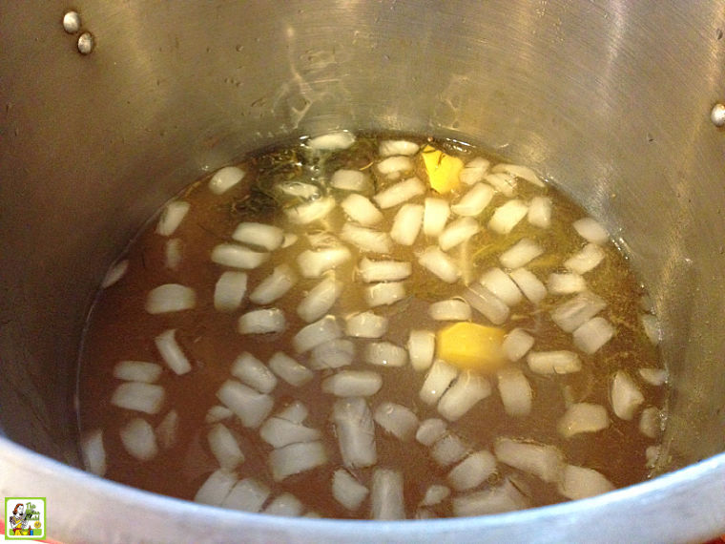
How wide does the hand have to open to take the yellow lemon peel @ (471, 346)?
I'd say 3.8 cm.
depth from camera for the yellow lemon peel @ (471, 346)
I'd estimate 67.0 cm.
